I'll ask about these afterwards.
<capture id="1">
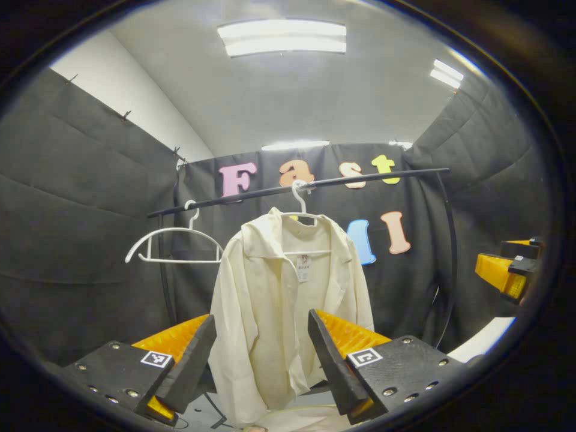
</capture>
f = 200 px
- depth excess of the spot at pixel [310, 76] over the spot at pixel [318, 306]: 1.129 m.
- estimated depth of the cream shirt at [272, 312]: 0.342 m.
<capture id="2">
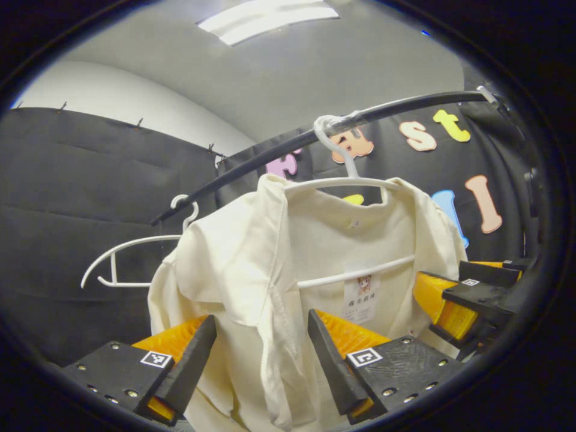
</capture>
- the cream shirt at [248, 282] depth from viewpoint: 0.094 m.
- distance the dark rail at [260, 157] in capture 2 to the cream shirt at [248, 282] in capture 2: 0.201 m.
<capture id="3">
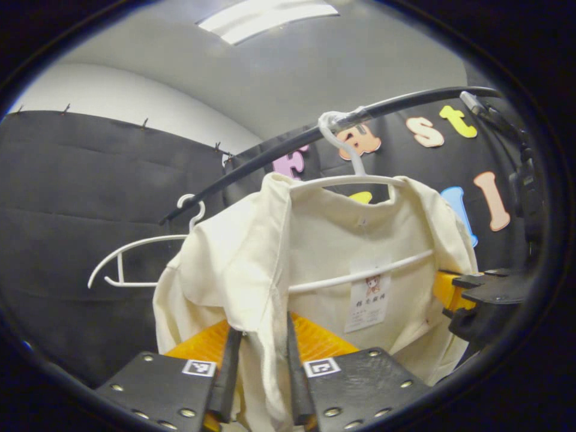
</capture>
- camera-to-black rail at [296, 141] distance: 0.220 m.
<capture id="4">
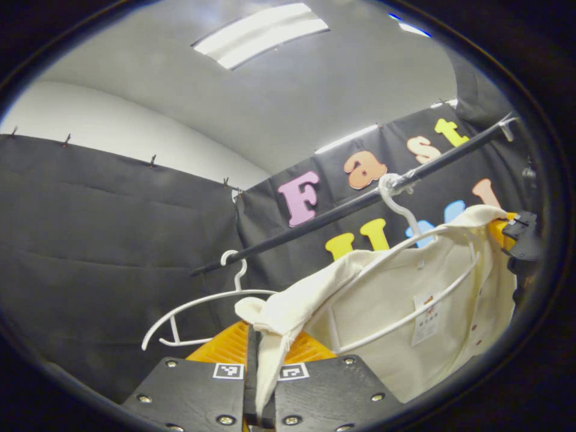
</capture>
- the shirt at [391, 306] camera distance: 0.158 m.
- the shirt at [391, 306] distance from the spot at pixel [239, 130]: 2.529 m.
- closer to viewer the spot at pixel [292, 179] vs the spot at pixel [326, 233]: The spot at pixel [326, 233].
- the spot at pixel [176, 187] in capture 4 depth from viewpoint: 1.094 m.
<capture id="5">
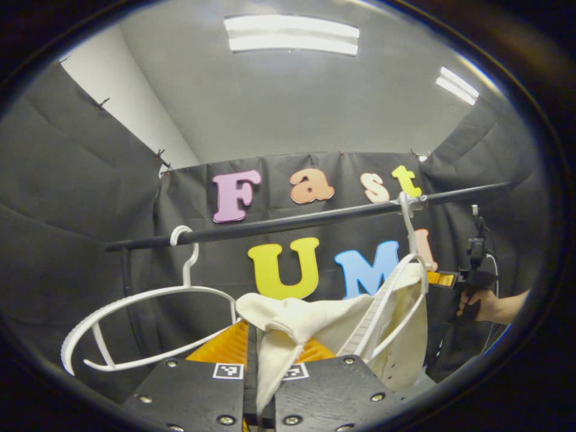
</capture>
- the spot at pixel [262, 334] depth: 0.102 m.
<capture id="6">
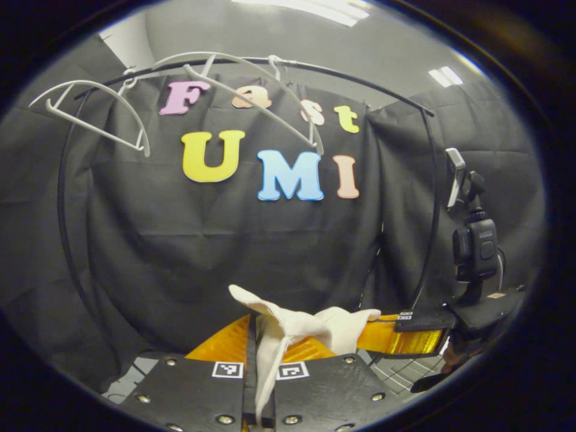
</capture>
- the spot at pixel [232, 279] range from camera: 0.835 m.
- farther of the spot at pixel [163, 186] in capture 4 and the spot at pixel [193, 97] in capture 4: The spot at pixel [193, 97] in capture 4.
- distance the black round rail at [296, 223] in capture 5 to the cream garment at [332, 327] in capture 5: 0.138 m.
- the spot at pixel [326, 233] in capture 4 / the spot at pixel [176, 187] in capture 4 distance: 0.981 m.
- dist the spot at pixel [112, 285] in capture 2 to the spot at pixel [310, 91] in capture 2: 2.483 m.
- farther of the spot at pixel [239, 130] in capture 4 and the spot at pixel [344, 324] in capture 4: The spot at pixel [239, 130] in capture 4.
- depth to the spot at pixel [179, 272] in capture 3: 0.118 m.
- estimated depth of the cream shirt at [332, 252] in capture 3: 0.170 m.
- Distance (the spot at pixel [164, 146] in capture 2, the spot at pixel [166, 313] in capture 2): 1.314 m.
